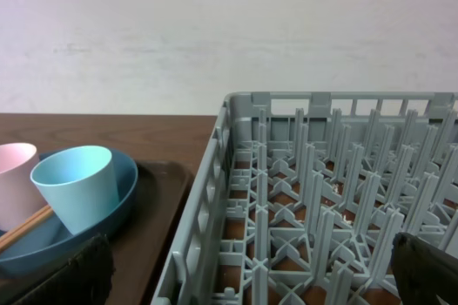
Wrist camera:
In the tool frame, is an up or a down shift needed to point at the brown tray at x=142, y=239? Go down.
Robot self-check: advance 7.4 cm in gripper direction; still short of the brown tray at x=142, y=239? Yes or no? yes
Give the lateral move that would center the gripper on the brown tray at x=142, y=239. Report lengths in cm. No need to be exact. 12 cm to the left, more or less.
